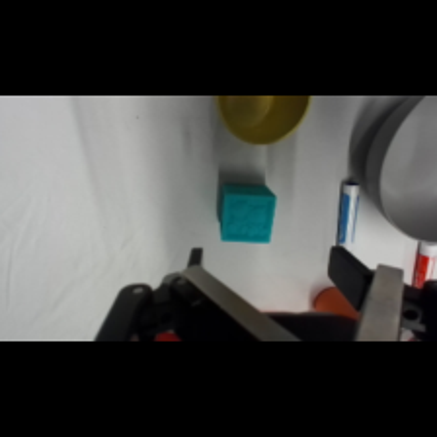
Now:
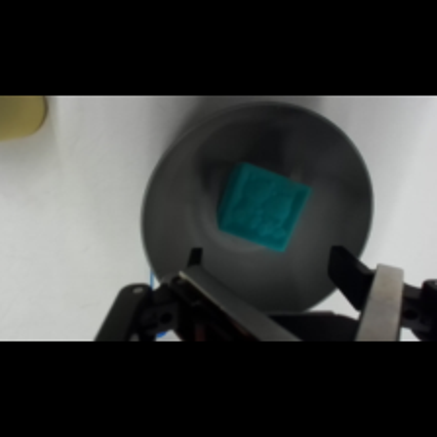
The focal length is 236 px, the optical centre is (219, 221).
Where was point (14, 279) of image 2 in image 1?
hidden
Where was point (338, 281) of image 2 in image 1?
on the gripper
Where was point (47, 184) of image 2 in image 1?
[267, 161]
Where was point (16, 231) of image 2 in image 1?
hidden
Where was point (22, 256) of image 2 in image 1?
hidden
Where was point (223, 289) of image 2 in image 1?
on the gripper
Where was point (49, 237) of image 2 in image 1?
hidden
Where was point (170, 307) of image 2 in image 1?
on the gripper
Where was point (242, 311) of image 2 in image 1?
on the gripper
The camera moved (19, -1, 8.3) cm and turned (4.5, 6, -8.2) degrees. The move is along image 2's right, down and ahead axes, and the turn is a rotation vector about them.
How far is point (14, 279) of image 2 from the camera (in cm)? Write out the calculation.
Same point in image 1: hidden, so can't triangulate
Depth ~ 23.6 cm
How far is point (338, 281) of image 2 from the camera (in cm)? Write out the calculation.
Same point in image 1: it moves with the camera, so can't triangulate
Depth ~ 13.6 cm
